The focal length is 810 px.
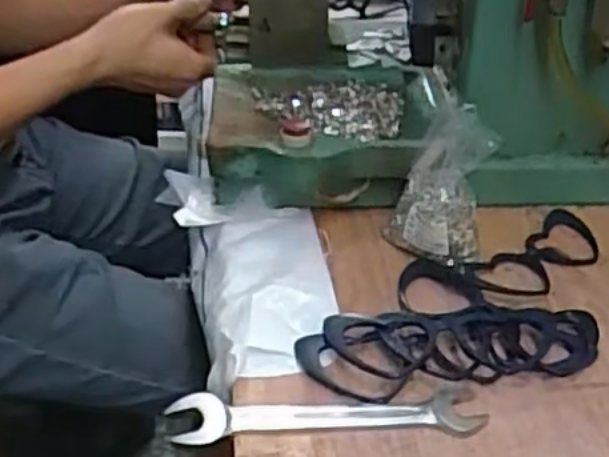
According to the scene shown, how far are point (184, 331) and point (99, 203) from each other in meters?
0.308

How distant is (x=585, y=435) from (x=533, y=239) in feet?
0.671

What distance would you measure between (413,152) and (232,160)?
0.134 metres

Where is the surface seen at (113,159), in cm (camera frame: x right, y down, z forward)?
(-23.4, -8.5, 106.9)

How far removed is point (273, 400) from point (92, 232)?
2.070ft

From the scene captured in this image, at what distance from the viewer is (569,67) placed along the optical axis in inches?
23.48

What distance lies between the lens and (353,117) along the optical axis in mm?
667

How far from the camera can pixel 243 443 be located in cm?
46.0

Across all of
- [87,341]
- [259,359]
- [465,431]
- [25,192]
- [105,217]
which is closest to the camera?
[465,431]

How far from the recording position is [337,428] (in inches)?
18.40

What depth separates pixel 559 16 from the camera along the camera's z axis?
1.838 feet

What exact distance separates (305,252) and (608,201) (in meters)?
0.268

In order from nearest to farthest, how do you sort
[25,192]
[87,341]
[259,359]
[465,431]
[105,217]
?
1. [465,431]
2. [259,359]
3. [87,341]
4. [25,192]
5. [105,217]

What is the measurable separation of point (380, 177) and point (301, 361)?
0.180 meters

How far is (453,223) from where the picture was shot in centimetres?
57.3

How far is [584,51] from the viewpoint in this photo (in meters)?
0.582

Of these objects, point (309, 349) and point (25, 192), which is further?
point (25, 192)

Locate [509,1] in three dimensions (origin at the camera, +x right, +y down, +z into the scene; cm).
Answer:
(14.6, -16.1, 56.8)

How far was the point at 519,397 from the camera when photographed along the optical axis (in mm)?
484

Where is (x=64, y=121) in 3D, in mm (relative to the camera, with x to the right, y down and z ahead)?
(-297, -132, 1088)

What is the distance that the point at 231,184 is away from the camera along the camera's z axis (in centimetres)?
63.6

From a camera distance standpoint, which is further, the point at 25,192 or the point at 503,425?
the point at 25,192
